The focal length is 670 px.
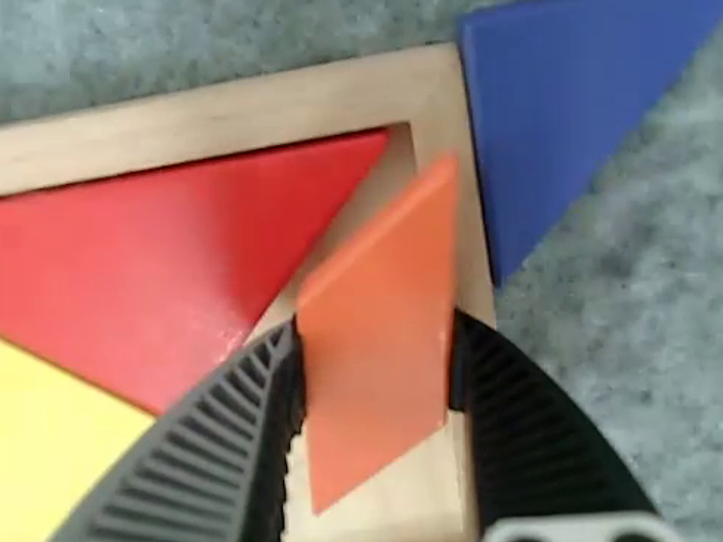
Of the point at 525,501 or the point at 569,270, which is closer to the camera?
the point at 525,501

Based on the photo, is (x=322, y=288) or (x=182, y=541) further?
(x=322, y=288)

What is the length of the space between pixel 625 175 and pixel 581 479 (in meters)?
0.044

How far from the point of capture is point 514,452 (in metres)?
0.088

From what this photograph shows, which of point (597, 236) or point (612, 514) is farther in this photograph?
point (597, 236)

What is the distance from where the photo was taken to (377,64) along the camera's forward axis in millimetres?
91

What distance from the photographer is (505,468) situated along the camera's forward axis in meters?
0.086

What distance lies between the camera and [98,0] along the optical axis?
0.298ft

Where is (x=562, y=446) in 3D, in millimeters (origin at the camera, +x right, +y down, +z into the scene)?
(26, 23, 89)

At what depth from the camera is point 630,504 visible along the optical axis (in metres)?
0.080

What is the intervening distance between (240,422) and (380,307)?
0.085 ft

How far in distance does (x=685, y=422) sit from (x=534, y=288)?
43 mm

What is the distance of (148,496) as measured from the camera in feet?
0.278

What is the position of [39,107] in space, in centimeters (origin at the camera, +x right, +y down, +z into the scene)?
(-4.7, -2.4, 10.0)

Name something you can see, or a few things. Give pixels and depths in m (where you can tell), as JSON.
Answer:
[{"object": "large red triangle", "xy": [151, 265], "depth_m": 0.112}, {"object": "dark blue triangle", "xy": [580, 88]}, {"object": "square wooden tray", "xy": [225, 116]}]

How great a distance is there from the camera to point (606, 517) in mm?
78

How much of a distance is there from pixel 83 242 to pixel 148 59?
33 mm

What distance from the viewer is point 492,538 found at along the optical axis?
74 millimetres
